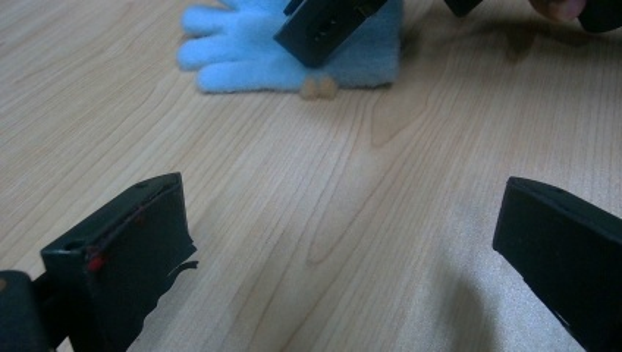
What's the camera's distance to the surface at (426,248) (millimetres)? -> 112 millimetres
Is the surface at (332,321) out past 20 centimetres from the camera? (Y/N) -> N
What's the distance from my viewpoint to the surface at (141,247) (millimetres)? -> 71 millimetres
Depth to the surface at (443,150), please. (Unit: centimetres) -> 13 centimetres
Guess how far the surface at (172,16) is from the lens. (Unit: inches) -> 9 inches
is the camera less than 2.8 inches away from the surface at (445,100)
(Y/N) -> N
